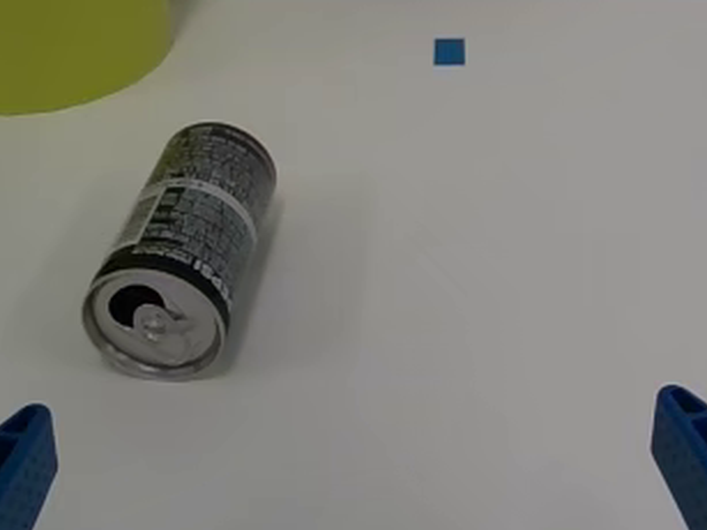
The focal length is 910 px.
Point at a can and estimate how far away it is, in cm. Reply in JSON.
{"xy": [187, 250], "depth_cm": 32.4}
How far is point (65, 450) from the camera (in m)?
0.313
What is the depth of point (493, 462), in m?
0.301
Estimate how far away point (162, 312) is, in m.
0.326
